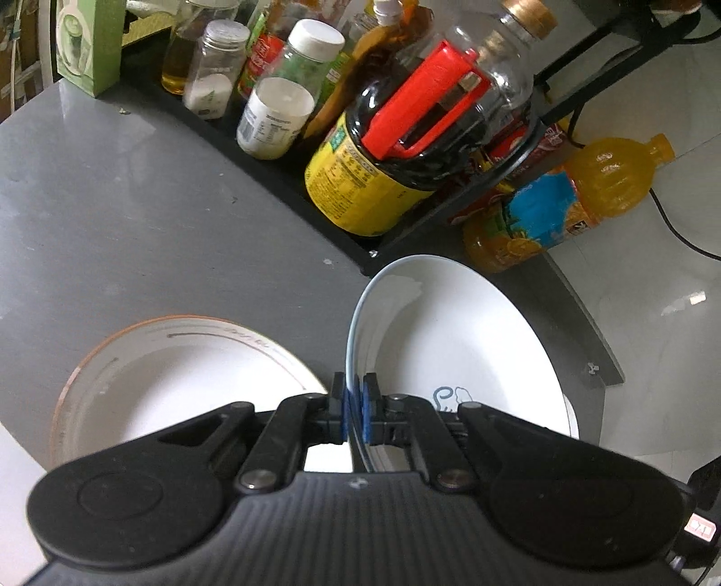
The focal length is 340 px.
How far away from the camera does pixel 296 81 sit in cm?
22.3

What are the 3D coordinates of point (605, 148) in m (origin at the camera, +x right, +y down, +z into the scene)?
(0.243, -0.149, 0.237)

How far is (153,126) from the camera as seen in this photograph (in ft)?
0.795

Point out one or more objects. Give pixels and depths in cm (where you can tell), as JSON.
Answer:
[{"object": "black wire rack", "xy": [342, 234]}, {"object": "brown-rimmed white plate", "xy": [180, 370], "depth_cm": 20.1}, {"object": "grey counter", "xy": [135, 203], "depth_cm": 22.0}]

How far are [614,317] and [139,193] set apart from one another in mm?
655

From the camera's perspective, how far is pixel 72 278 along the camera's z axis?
18.0 centimetres

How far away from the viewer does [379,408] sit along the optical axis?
0.109 m

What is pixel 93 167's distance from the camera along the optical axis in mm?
204

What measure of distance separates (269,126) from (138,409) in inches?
9.26

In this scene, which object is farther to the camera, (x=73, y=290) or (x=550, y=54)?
(x=550, y=54)

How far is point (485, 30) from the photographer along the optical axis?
5.47 inches

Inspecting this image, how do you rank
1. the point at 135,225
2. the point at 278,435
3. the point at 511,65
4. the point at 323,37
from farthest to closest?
the point at 135,225 > the point at 323,37 > the point at 511,65 > the point at 278,435

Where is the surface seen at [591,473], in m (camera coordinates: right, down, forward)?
(0.050, 0.037, 0.052)

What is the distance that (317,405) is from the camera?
0.105m

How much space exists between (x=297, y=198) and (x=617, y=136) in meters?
0.355

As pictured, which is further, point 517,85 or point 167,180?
point 167,180

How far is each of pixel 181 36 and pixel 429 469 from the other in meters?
0.344

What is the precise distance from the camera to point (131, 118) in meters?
0.231
